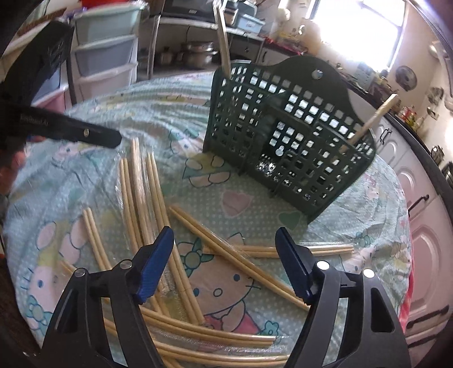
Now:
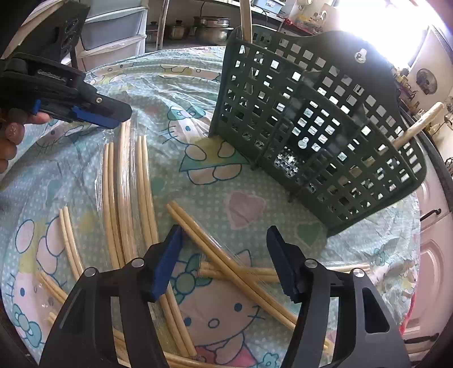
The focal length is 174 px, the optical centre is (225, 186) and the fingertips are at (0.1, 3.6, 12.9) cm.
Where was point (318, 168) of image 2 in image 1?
[288, 165]
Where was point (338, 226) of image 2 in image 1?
[315, 212]
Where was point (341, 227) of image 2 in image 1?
[317, 212]
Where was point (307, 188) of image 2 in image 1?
[282, 184]
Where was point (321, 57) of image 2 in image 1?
[287, 79]
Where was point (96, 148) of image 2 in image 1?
[112, 162]
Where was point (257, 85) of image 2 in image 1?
[237, 109]
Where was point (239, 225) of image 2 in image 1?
[231, 215]
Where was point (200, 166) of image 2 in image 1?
[198, 174]
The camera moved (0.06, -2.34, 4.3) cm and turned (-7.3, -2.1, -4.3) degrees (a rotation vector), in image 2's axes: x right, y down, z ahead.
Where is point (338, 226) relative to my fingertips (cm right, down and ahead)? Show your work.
Match in image 1: (315, 212)
Lens distortion: too large to triangulate
Depth by eye ~ 14.0 cm
Right of the camera ~ 11.0 cm
Down from the camera ~ 3.9 cm
From the fingertips = (right, down, depth) - fingertips = (11.0, 3.9, 14.0) - (0.1, 3.6, 12.9) = (10.9, 0.3, 1.1) cm
Would closing now pinch that exact spot? no
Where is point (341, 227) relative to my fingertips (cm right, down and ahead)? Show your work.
Match in image 1: (317, 212)
Lens distortion: too large to triangulate
Depth by eye ~ 13.7 cm
Right of the camera ~ 11.2 cm
Down from the camera ~ 4.0 cm
From the fingertips = (right, down, depth) - fingertips = (11.2, 4.0, 13.7) - (0.1, 3.6, 12.9) = (11.1, 0.4, 0.8) cm
Would closing now pinch that exact spot? no
